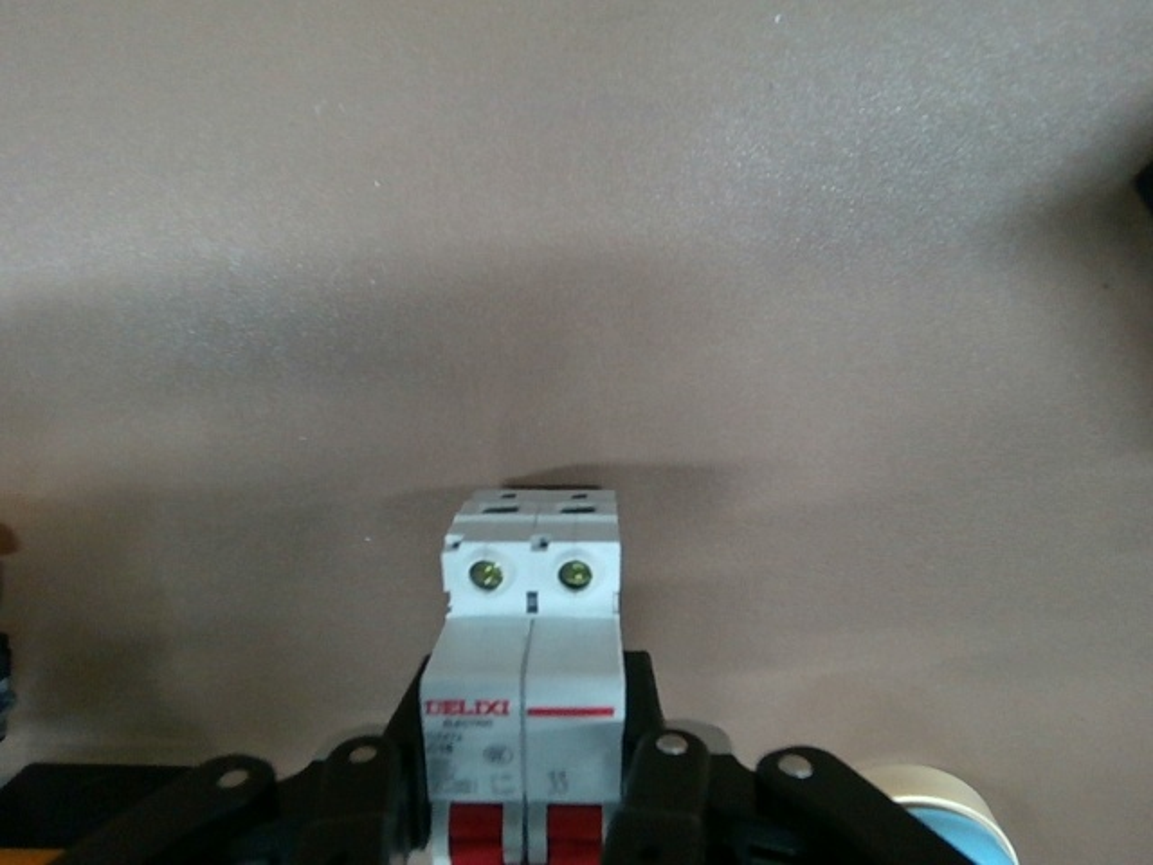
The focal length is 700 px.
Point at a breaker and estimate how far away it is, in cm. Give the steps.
Position in the image: (523, 683)
Edges: (422, 677), (624, 677)
Size in the image = 624 - 422 = 202 px
Physical size ~ 3.7 cm
Distance from the camera = focal length * physical size / size in the image = 700 * 3.7 / 202 = 12.8 cm
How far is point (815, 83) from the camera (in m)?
0.160
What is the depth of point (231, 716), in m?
0.217
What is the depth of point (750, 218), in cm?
16.9
